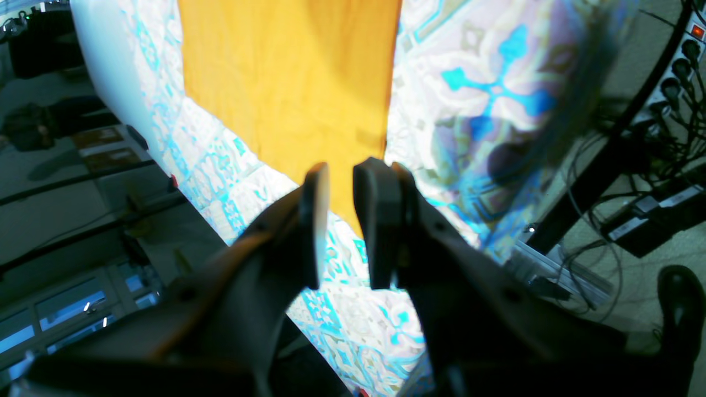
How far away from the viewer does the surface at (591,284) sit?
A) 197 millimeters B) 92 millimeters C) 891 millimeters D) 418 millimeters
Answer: C
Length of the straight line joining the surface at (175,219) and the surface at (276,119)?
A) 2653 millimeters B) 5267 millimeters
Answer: A
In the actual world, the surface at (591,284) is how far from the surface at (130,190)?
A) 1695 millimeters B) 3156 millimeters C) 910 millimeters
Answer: B
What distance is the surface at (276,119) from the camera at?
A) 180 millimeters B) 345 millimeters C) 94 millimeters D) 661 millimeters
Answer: B
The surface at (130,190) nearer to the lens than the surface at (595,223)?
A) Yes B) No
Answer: B
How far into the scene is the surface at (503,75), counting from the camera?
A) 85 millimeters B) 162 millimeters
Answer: B
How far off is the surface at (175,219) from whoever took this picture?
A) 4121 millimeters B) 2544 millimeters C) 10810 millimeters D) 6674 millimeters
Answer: B
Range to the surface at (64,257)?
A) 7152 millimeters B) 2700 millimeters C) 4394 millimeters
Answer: B
